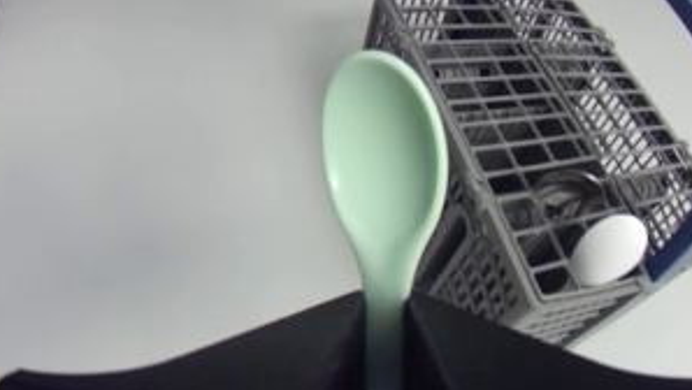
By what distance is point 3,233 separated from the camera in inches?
11.46

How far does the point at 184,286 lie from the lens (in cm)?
29.8

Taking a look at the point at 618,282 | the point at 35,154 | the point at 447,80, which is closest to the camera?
the point at 618,282

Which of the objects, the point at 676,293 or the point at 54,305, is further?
the point at 676,293

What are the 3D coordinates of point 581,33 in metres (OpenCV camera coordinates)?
(0.154, -0.106, 0.312)

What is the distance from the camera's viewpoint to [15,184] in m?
0.312

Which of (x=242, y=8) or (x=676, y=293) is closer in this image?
(x=676, y=293)

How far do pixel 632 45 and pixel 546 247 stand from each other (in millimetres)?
461

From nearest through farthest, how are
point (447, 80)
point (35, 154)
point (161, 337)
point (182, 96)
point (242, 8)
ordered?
point (447, 80) → point (161, 337) → point (35, 154) → point (182, 96) → point (242, 8)

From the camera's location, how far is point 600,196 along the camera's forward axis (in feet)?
0.738

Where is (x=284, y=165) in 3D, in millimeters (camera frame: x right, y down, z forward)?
(-42, -20, 360)

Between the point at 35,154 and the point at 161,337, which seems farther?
the point at 35,154

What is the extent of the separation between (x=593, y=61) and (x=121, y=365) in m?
0.330

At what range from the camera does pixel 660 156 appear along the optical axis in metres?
0.256

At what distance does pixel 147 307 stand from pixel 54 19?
0.291m

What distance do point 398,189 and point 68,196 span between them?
28.8 cm

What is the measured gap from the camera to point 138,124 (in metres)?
0.359

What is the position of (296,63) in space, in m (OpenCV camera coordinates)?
(-0.041, -0.106, 0.419)

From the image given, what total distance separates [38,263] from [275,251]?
152 millimetres

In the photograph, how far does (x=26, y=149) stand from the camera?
1.077 ft

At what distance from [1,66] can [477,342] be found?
44.8 cm

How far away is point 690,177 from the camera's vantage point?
0.251 meters

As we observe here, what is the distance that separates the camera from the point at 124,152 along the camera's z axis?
34.3 centimetres
